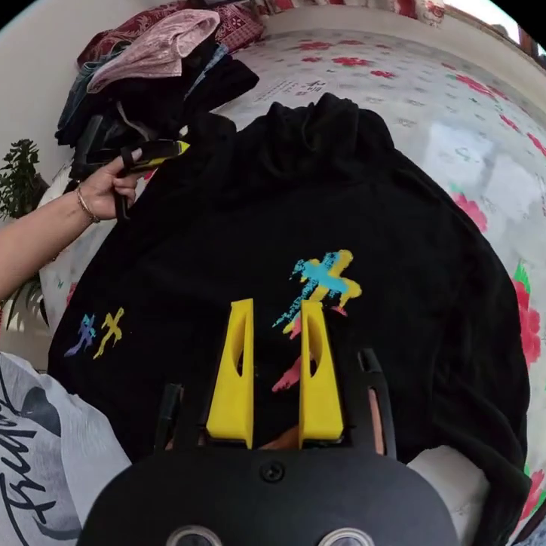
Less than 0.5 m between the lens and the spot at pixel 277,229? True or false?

True.

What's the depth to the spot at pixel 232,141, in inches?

The range from the camera to the spot at pixel 232,141 is 12.6 in.

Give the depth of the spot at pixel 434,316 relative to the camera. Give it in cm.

From where the picture was taken, the spot at pixel 434,316 is about 20.0 cm away.

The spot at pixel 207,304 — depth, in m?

The spot at pixel 207,304 is at a depth of 0.270 m.

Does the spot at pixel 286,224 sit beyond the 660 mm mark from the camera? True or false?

False.

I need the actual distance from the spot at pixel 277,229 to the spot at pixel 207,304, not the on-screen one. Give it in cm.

The straight-line distance between the spot at pixel 277,229 and the spot at pixel 207,304 is 13.9 cm.

